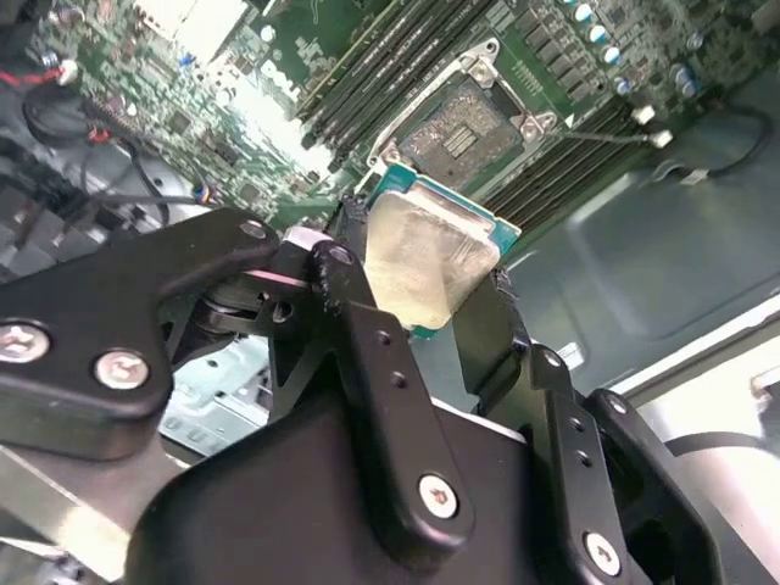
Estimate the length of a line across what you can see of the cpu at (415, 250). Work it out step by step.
Actual size ≈ 4.0 cm
Edges: (366, 221), (475, 286)
Size in the image = √((475 − 366)² + (286 − 221)²) = 127 px
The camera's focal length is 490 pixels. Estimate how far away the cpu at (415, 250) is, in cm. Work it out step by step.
Distance = focal length × actual size ÷ size in the image = 490 × 4.0 ÷ 127 = 15.4 cm
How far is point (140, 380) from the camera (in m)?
0.061
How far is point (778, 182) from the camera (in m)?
0.226
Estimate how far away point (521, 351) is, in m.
0.125
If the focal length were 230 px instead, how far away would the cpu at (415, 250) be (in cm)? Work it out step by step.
Distance = focal length × actual size ÷ size in the image = 230 × 4.0 ÷ 127 = 7.2 cm
